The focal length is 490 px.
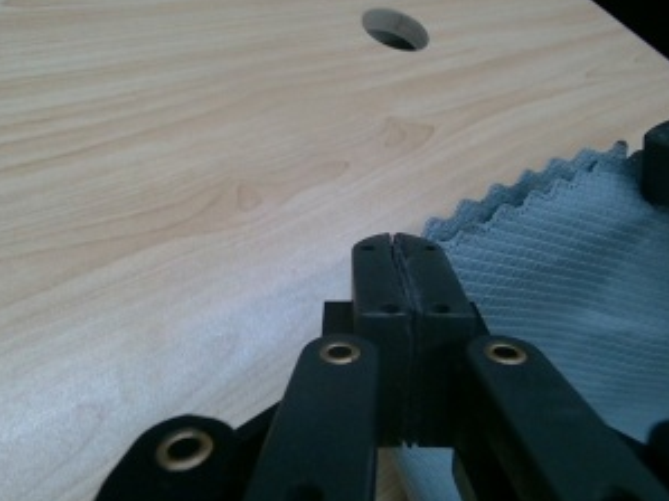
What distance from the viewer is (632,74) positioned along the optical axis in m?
0.392

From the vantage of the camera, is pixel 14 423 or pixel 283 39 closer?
pixel 14 423

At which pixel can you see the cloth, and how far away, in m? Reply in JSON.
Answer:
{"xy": [587, 282], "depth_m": 0.144}

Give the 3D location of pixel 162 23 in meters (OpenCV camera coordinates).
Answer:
(-0.099, -0.131, 0.281)

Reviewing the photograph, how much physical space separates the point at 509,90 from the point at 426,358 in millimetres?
302

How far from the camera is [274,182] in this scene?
0.768 ft

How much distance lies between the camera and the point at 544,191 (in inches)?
5.02

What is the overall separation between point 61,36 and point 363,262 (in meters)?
0.245

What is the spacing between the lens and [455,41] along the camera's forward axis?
0.352 metres

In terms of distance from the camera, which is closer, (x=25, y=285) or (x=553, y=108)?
(x=25, y=285)

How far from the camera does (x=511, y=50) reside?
0.365 meters

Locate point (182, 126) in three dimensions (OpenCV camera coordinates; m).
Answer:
(-0.075, -0.061, 0.240)

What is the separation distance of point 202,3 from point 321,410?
0.307 meters

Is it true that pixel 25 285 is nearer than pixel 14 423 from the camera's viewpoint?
No

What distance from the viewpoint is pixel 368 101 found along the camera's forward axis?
0.939ft

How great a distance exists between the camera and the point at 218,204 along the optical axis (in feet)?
0.718

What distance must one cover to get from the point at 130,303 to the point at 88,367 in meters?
0.027

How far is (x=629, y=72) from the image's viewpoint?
0.393 metres
